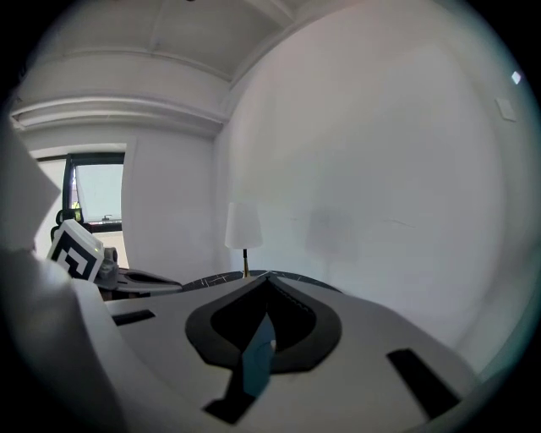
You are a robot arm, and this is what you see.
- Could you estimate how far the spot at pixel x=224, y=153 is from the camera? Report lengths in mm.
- Around 1242 millimeters.
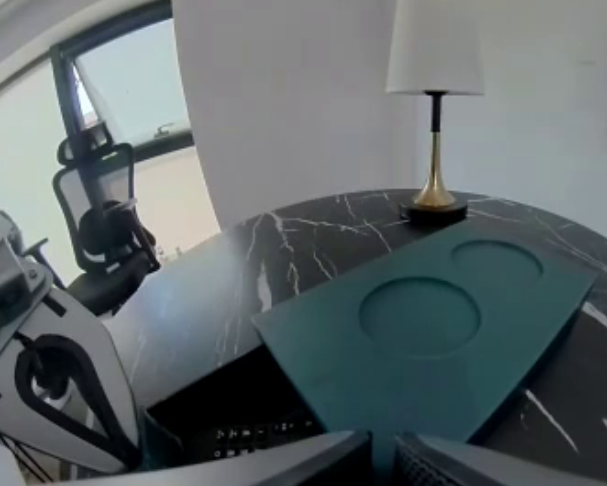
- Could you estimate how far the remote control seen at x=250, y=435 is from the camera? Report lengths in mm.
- Around 152 millimeters.
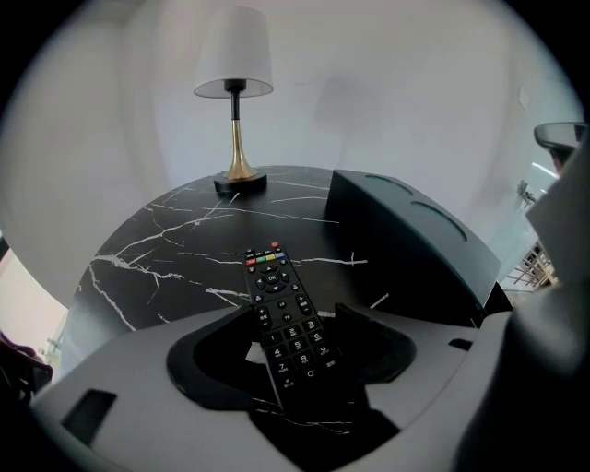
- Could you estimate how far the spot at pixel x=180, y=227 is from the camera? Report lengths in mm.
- Around 182 millimeters.
